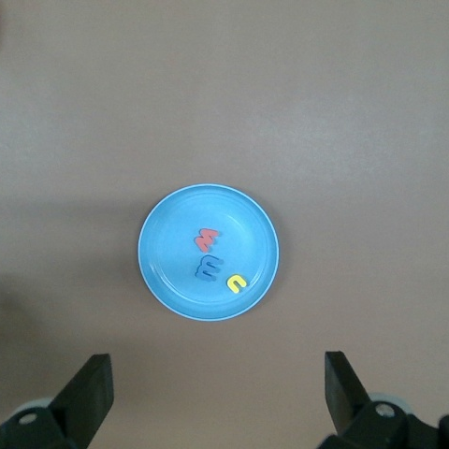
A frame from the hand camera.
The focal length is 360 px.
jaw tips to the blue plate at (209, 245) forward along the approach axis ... 36 cm
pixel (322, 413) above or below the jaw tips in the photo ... Below
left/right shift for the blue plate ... Left by 4 cm
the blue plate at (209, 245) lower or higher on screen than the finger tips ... Higher
